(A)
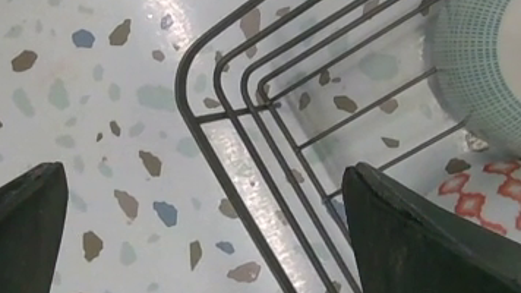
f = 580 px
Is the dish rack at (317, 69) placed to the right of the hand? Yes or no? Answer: yes
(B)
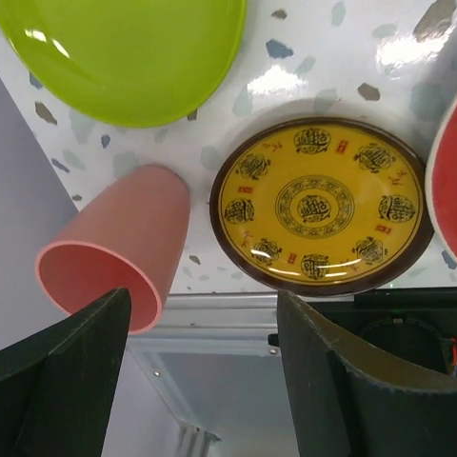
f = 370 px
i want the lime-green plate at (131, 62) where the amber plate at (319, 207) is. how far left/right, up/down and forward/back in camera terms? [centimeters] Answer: 12.4 cm to the right, 8.5 cm down and 4.2 cm forward
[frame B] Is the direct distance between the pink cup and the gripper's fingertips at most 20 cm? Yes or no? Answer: yes
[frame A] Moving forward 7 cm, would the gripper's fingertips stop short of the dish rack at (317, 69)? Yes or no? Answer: yes
